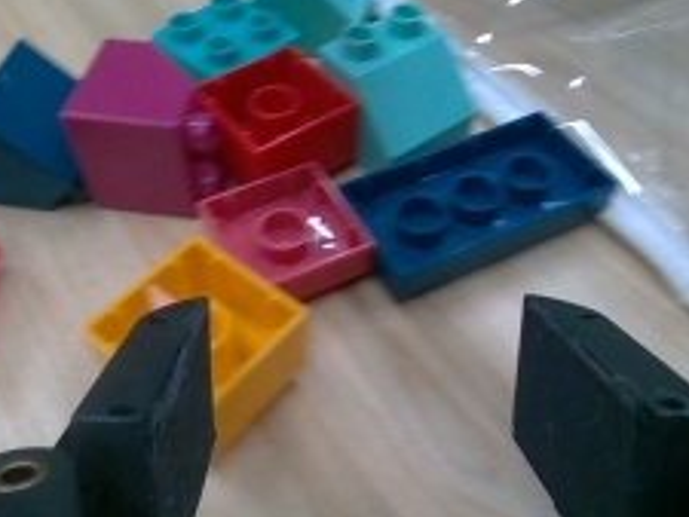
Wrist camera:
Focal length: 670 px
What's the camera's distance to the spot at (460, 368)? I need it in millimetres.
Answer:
It's 151 millimetres away.
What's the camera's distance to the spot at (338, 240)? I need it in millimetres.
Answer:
It's 161 millimetres away.
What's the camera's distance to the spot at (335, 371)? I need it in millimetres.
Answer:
It's 149 millimetres away.
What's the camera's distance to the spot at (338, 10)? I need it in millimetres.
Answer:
It's 208 millimetres away.
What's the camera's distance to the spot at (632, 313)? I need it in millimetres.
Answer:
It's 162 millimetres away.
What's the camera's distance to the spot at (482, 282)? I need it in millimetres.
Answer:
It's 166 millimetres away.
